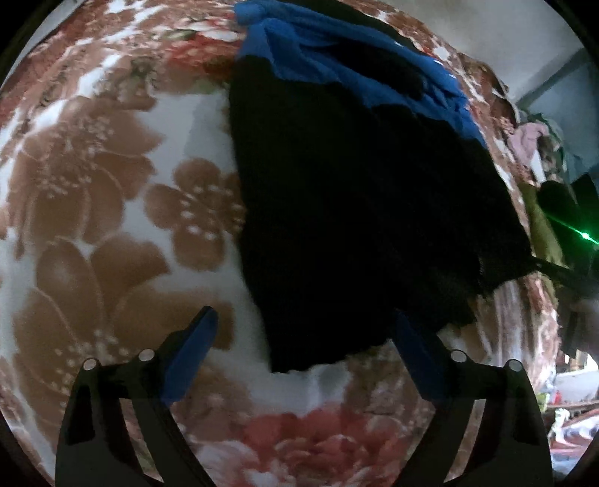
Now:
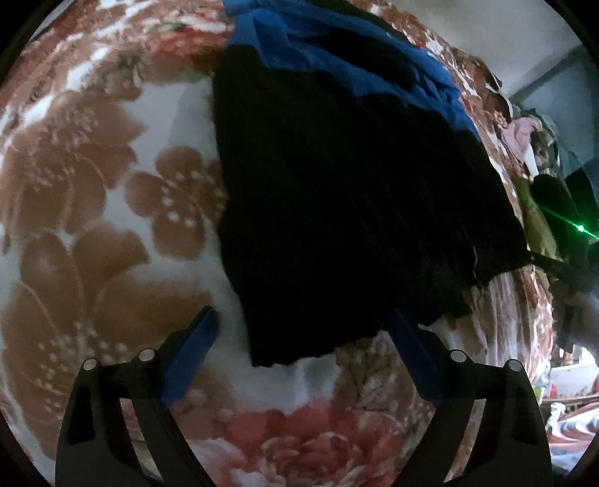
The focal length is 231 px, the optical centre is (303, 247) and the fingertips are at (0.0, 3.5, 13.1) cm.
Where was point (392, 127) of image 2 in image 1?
[402, 139]
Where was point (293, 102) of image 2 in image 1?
[308, 116]
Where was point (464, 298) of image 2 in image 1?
[469, 305]
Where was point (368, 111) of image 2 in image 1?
[379, 122]
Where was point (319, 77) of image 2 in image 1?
[331, 88]
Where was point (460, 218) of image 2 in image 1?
[466, 227]
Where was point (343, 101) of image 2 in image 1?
[354, 113]
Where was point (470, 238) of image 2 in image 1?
[474, 243]
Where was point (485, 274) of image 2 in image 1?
[489, 280]
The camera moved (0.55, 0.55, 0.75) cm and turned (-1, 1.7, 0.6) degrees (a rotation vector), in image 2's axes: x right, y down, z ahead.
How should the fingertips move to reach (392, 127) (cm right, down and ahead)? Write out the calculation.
Same point in image 1: (402, 139)
Lens distortion: too large to triangulate
Depth ≈ 20.8 cm
Right of the camera ≈ 9.4 cm
Down from the camera ≈ -12.7 cm
Offset = (right, down, depth) - fingertips = (9.4, -12.7, 20.8) - (0.0, 3.5, 13.1) = (9.4, -16.2, 7.7) cm
Would the fingertips close on that exact spot? no
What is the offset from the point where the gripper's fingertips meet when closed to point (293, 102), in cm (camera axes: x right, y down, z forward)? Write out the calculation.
Same point in image 1: (308, 116)
Lens distortion: too large to triangulate
Depth ≈ 15.7 cm
Right of the camera ≈ -0.8 cm
Down from the camera ≈ -11.5 cm
Offset = (right, down, depth) - fingertips = (-0.8, -11.5, 15.7) - (0.0, 3.5, 13.1) = (-0.8, -15.0, 2.6) cm
Would the fingertips close on that exact spot? no
